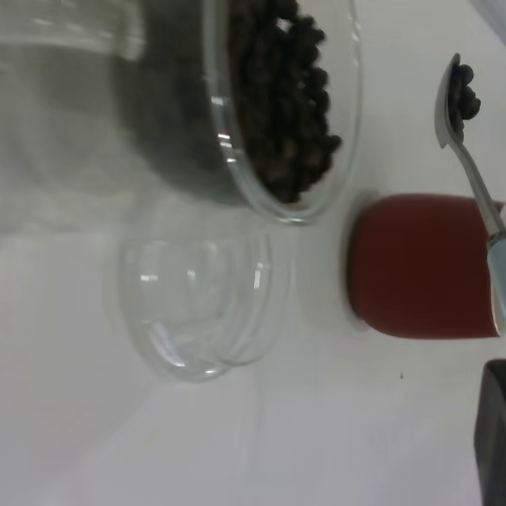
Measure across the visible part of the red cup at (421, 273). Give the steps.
Real span ~ 8.7 cm
Endpoints: (419, 195), (423, 338)
Apparent span = sqrt((423 - 419)**2 + (338 - 195)**2) = 143 px
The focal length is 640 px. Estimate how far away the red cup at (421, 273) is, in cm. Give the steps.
Distance = focal length * real span / apparent span = 640 * 8.7 / 143 = 38.9 cm
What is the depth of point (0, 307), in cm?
18.8
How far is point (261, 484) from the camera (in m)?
0.320
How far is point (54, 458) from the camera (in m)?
0.208
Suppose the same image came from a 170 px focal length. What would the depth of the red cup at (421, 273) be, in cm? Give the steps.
Distance = focal length * real span / apparent span = 170 * 8.7 / 143 = 10.3 cm
